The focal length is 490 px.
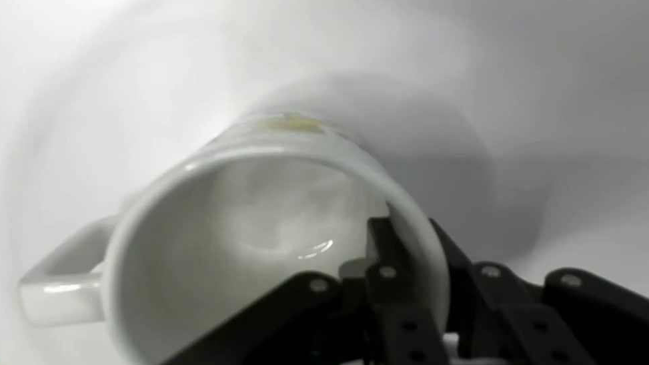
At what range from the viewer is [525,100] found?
0.696ft

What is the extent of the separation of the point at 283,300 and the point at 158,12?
5.06 inches

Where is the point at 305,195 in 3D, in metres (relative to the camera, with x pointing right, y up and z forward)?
(-0.008, -0.006, 0.204)

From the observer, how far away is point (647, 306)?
0.113m

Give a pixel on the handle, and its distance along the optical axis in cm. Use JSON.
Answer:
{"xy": [63, 299], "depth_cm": 13.8}

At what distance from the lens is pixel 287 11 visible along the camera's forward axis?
7.48 inches

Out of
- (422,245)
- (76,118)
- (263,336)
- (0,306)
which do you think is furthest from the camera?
(0,306)

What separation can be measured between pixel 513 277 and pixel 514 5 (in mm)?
121

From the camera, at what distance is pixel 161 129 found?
7.88 inches

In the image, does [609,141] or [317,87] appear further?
[609,141]

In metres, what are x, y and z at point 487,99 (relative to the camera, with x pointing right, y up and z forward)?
(0.069, 0.035, 0.210)

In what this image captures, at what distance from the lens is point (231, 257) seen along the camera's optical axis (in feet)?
0.645

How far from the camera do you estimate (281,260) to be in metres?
0.207

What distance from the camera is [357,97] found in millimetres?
205

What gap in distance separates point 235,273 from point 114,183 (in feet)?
0.213

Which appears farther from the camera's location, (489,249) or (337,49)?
(489,249)

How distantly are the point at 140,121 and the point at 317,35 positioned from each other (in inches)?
3.12

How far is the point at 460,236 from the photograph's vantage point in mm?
231
